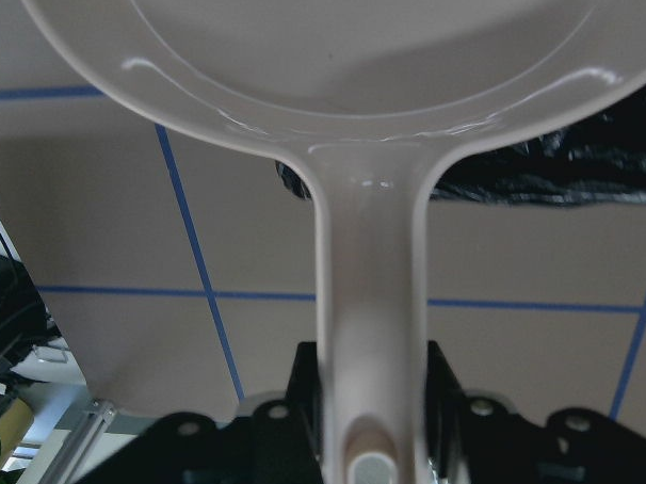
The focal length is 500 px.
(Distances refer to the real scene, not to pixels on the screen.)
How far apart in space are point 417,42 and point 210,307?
1.572 ft

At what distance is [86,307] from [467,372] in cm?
48.5

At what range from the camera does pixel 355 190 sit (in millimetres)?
139

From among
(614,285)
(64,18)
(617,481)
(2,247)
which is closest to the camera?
(617,481)

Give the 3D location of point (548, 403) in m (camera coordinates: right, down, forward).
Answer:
(0.276, 0.198, 0.603)

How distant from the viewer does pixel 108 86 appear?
0.490 feet

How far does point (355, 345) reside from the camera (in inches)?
5.33

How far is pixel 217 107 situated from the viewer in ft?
0.587

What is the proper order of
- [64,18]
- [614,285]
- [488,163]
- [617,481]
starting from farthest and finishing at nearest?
[614,285]
[488,163]
[64,18]
[617,481]

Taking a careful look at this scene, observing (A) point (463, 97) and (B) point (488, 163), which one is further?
(B) point (488, 163)

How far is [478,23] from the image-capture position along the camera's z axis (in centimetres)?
18.5

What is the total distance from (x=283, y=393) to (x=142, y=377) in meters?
0.656

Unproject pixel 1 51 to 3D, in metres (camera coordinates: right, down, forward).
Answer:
(-0.295, -0.175, 0.462)

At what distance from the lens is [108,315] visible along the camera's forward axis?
2.125ft

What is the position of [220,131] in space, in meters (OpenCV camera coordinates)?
(-0.031, -0.033, 0.150)

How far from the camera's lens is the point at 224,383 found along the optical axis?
0.686 m

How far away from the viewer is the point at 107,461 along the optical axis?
93mm

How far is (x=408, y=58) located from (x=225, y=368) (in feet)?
1.833

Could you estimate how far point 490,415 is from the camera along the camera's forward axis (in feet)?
0.348

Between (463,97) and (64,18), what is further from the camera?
(463,97)

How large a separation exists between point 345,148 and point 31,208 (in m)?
0.541

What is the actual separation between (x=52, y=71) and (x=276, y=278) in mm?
298

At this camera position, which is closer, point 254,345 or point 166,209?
point 166,209
